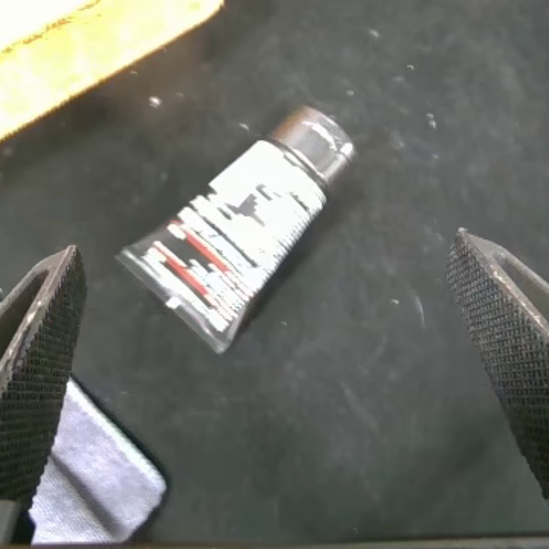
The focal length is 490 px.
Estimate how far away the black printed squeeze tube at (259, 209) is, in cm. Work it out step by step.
Actual span: about 13.1 cm
Edge pixels: (167, 306), (339, 128)
Span in pixels = sqrt((339 - 167)^2 + (306 - 128)^2) = 248 px
Depth = focal length * actual span / span in pixels = 490 * 13.1 / 248 = 25.9 cm
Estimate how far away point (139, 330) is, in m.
0.262
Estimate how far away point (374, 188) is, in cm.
29.8
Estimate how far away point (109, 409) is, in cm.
24.9
